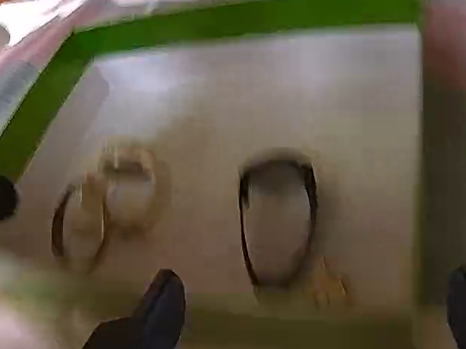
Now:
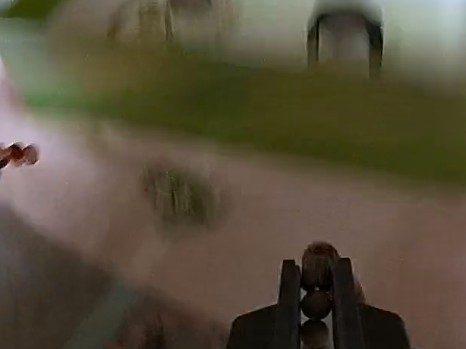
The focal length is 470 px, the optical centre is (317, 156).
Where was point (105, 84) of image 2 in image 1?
[54, 292]
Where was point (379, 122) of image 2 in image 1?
[295, 329]
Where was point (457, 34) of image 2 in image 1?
[405, 155]
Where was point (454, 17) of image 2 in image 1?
[402, 132]
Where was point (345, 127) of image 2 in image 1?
[267, 330]
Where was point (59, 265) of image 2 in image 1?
out of view
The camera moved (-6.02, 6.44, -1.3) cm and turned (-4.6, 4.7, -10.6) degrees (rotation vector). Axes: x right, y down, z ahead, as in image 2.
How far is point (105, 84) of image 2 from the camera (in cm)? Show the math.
Same point in image 1: (54, 292)
Lens distortion: too large to triangulate
Estimated depth ≈ 22.2 cm
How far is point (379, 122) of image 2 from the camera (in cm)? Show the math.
Same point in image 1: (295, 329)
Lens distortion: too large to triangulate
Estimated depth ≈ 19.4 cm
